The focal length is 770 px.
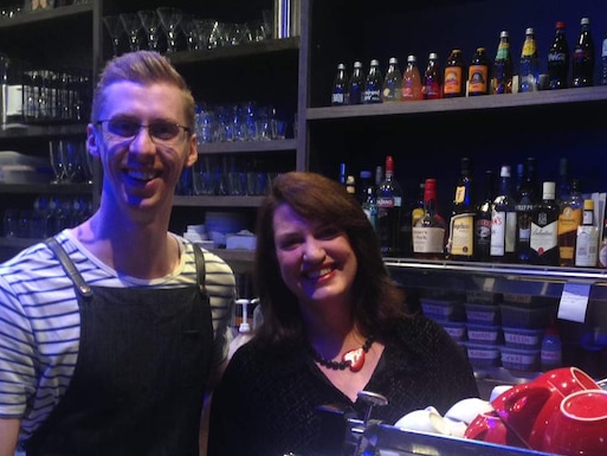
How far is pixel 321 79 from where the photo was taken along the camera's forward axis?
8.24 feet

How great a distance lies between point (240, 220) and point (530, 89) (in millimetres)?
1162

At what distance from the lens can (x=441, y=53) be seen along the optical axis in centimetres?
254

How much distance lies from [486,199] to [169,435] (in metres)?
1.37

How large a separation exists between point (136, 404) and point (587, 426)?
84 centimetres

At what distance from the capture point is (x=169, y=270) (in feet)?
4.48

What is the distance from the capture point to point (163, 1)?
3.17 m

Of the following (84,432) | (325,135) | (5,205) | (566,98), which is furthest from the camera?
(5,205)

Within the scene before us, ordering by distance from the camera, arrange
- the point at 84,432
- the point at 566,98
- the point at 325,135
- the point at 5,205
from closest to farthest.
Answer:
the point at 84,432 → the point at 566,98 → the point at 325,135 → the point at 5,205

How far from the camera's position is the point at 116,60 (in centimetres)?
132

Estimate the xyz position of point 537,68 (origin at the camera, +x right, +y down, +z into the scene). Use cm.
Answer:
(66, -45, 216)

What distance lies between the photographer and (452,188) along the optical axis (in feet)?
8.26

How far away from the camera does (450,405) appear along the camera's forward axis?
1.33 metres

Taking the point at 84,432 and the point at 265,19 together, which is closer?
the point at 84,432

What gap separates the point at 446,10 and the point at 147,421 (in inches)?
70.3

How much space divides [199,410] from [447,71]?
1302 mm

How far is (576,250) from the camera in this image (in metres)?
1.98

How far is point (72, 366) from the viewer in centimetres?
122

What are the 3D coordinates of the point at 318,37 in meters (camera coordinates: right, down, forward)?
(0.05, -0.61, 2.50)

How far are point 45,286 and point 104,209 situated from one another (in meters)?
0.16

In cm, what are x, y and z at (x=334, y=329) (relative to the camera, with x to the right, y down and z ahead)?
(6, 19, 139)

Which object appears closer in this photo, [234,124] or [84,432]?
[84,432]
